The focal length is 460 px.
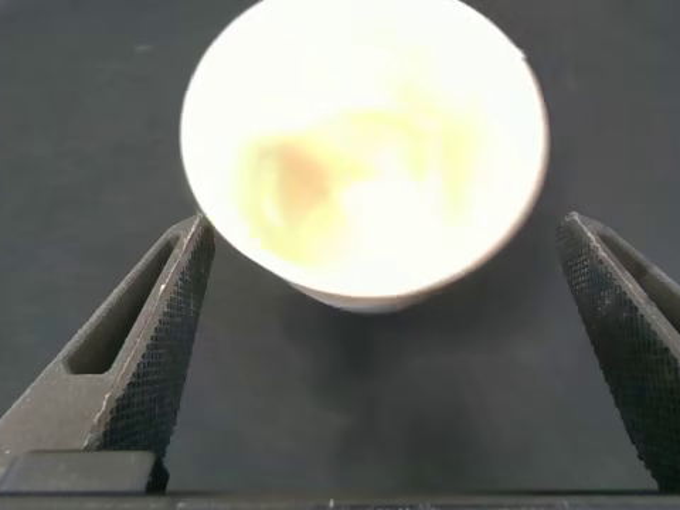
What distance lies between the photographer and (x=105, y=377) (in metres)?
0.075

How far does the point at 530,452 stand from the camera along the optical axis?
0.534 feet

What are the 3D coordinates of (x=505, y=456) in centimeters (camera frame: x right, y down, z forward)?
(5.9, 7.2, 16.3)

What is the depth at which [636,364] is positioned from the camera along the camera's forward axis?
0.285 feet

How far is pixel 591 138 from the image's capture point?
0.191m

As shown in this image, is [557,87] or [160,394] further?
[557,87]

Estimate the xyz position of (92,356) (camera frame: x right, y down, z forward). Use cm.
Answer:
(-4.5, 1.8, 8.3)

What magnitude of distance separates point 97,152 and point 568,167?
0.200 metres

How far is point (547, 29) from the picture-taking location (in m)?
0.204

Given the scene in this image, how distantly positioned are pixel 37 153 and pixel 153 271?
0.141 m

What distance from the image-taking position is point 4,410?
17.3 cm

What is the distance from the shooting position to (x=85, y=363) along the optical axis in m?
0.081

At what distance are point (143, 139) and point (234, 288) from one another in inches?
3.07

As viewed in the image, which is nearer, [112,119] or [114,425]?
[114,425]

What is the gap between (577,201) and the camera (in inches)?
7.28

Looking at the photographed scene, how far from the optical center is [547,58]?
7.90 inches

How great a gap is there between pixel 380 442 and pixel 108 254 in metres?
0.130

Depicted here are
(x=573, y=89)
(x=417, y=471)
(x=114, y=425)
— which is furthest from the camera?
(x=573, y=89)

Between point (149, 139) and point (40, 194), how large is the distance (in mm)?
51

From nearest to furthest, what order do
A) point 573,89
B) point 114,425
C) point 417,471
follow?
point 114,425 < point 417,471 < point 573,89

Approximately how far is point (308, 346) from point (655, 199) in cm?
15.2

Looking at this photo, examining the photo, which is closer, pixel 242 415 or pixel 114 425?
pixel 114 425

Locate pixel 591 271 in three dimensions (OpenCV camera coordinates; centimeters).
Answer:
(5.7, 0.4, 10.3)
